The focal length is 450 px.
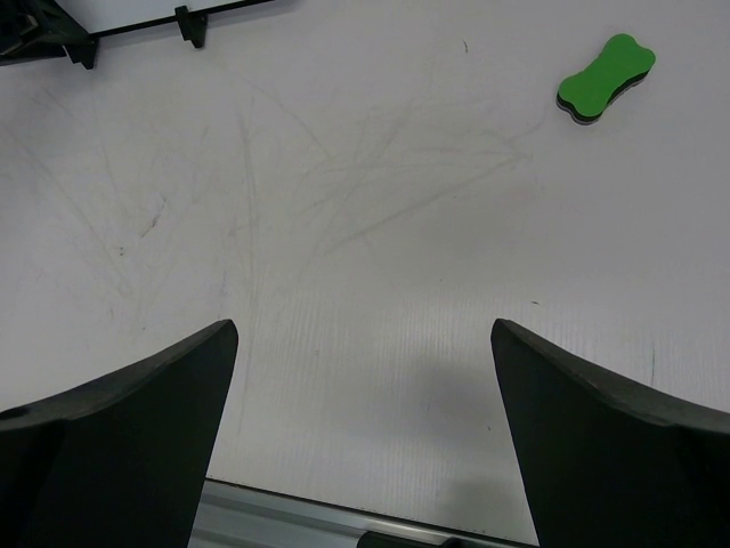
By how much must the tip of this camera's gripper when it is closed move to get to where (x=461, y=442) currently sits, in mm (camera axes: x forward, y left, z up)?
(204, -77, -112)

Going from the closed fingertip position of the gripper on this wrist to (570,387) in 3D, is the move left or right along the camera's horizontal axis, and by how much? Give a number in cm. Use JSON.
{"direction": "right", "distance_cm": 4.5}

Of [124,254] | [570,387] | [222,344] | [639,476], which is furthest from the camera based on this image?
[124,254]

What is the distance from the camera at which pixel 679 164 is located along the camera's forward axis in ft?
1.133

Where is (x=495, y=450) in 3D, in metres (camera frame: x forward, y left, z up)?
(0.346, -0.101, -0.133)

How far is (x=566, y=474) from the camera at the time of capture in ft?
0.316

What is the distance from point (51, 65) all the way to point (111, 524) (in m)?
0.642

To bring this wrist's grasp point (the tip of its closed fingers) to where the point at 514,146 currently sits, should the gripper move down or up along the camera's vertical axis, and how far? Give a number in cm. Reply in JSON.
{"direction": "up", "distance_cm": 13.2}

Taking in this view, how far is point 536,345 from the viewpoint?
118 millimetres

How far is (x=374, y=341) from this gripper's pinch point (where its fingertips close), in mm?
237

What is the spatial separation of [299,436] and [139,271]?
0.782ft

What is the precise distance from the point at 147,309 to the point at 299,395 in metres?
0.185

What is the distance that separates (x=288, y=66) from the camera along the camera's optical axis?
0.452m

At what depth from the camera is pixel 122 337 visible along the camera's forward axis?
44.9 cm

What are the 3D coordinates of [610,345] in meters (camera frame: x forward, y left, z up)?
(0.337, -0.187, -0.050)

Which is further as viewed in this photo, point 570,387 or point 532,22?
point 532,22

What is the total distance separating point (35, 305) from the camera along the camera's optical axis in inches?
19.02

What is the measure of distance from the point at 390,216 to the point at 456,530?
0.860ft

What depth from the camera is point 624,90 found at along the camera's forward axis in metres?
0.363

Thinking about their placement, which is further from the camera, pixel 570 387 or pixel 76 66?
pixel 76 66

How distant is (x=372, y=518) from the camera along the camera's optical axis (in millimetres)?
361

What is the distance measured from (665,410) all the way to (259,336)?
0.368 m

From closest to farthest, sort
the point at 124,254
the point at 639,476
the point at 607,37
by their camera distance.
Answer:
the point at 639,476, the point at 607,37, the point at 124,254

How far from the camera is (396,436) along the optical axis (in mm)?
367

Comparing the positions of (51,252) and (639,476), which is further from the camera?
(51,252)

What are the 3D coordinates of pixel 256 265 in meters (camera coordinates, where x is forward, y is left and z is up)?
(0.425, 0.105, 0.014)

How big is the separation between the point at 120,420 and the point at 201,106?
0.462m
